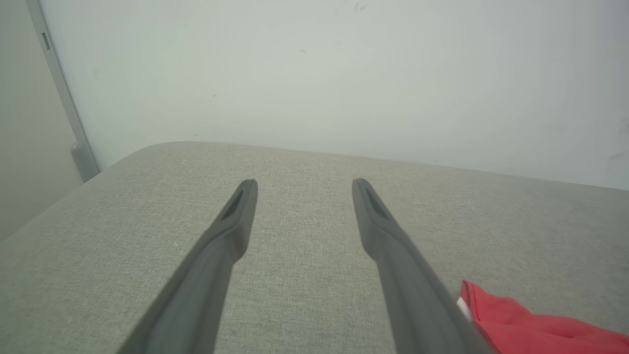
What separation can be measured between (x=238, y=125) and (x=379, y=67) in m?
0.364

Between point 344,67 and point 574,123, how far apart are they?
0.572m

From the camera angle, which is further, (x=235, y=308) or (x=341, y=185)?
(x=341, y=185)

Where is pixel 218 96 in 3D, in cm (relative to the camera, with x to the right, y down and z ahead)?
(-22.9, -17.2, 58.7)

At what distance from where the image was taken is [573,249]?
0.892 feet

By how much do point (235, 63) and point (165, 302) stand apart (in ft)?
1.879

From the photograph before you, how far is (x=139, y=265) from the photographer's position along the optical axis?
217mm

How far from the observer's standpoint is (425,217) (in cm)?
30.1

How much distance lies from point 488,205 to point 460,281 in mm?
168

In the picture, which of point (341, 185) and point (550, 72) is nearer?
point (341, 185)

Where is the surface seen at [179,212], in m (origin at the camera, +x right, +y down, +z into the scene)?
(-0.155, 0.053, 0.279)

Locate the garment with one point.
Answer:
(520, 329)

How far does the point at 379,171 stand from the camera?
0.409 metres

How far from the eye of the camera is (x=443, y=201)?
0.337m

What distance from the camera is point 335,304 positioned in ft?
0.650

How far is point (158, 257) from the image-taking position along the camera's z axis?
22.5cm

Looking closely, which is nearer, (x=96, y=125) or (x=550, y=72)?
(x=550, y=72)

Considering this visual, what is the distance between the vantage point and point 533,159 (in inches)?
23.66
